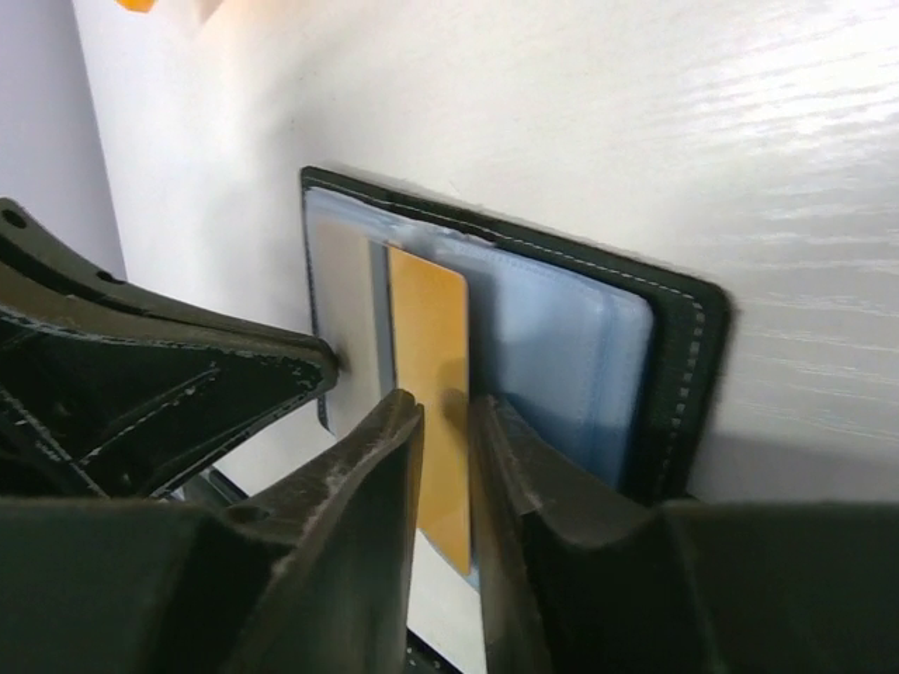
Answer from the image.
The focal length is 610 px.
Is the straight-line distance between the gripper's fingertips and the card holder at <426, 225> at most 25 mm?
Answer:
No.
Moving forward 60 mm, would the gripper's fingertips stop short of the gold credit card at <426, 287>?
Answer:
No.
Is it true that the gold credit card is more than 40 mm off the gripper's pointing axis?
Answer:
No.
